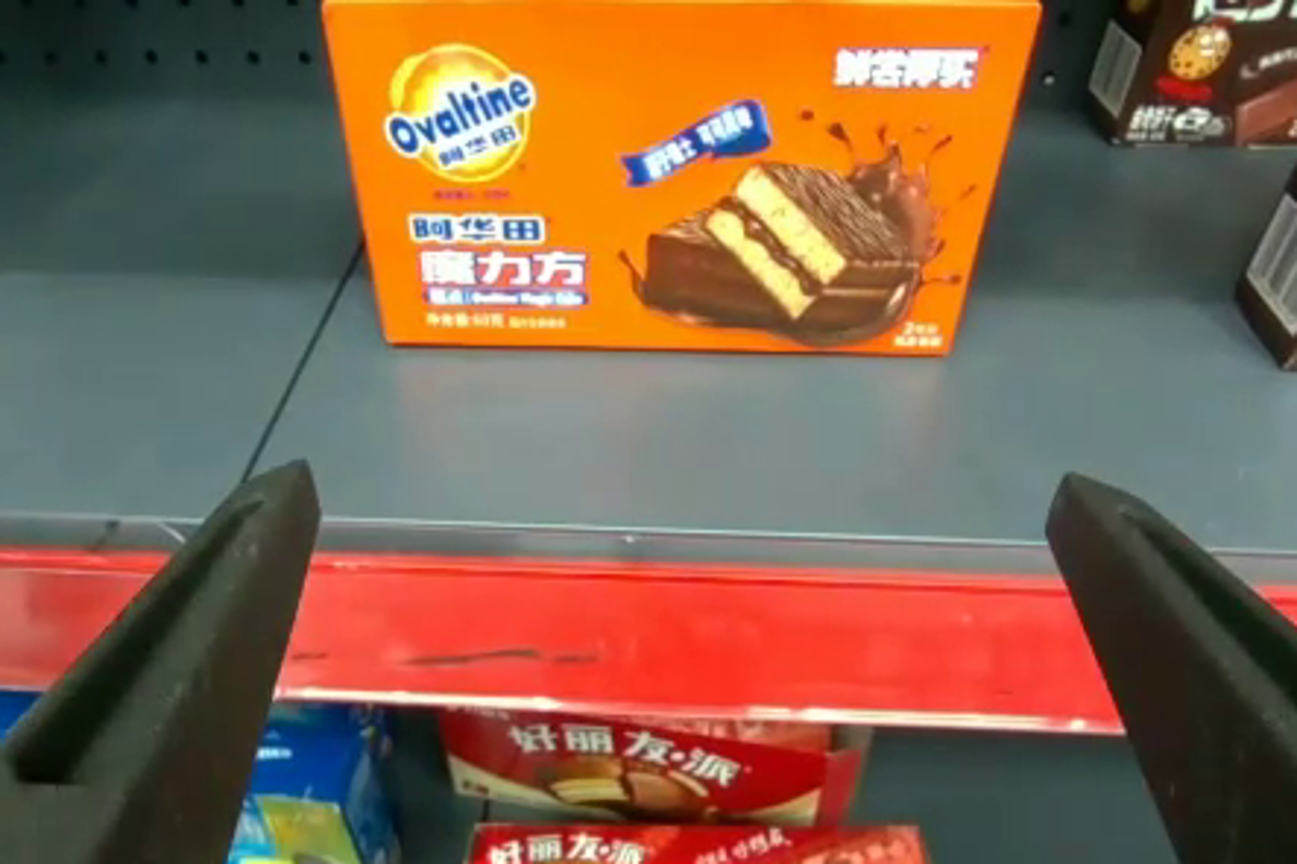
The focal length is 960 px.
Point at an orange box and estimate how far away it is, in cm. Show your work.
Pixel: (686, 177)
Edge pixels: (352, 178), (996, 178)
Apparent span = 996 - 352 = 644 px
True span ≈ 18.4 cm
Distance = focal length * true span / apparent span = 960 * 18.4 / 644 = 27.4 cm
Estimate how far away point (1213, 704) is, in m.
0.091
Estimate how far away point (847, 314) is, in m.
0.294
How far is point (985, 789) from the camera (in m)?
0.615
